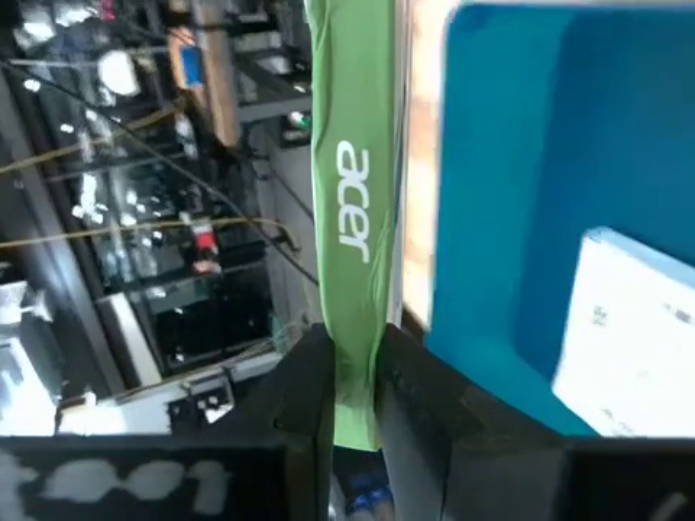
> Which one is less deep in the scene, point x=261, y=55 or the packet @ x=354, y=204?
The packet @ x=354, y=204 is in front.
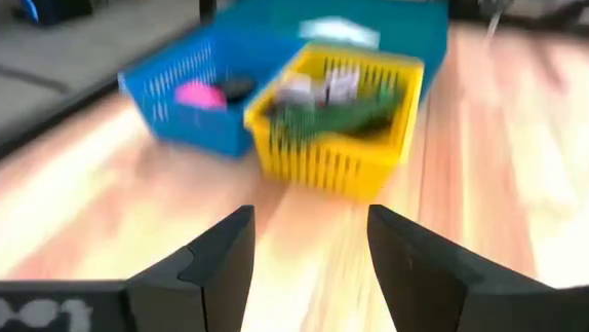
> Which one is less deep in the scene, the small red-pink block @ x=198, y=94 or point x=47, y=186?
Point x=47, y=186 is in front.
